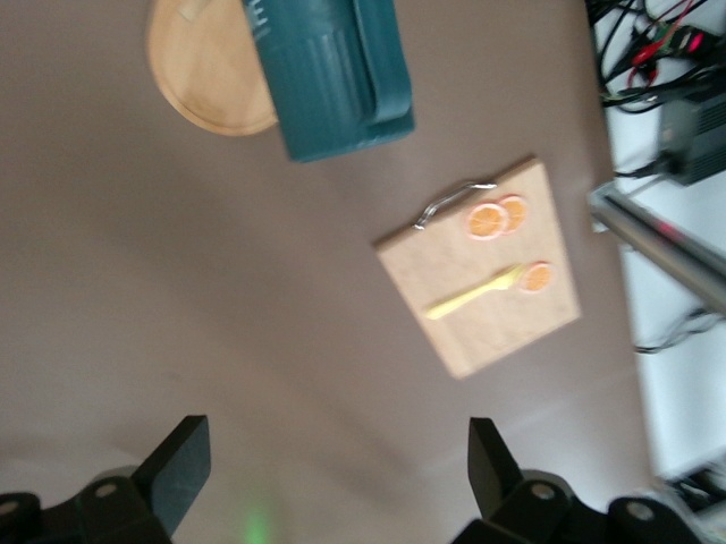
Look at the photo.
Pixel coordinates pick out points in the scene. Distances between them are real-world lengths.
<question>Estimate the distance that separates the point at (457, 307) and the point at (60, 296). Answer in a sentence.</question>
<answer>The straight-line distance between the point at (457, 307) and the point at (60, 296) is 0.527 m.</answer>
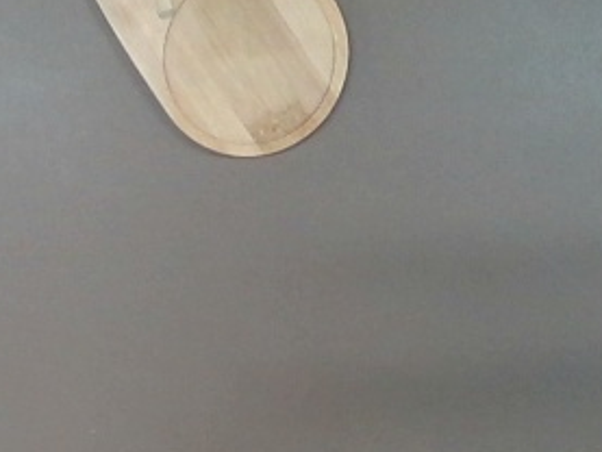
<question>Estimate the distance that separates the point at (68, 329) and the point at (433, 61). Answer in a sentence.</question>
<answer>The straight-line distance between the point at (68, 329) and the point at (433, 61) is 0.328 m.</answer>
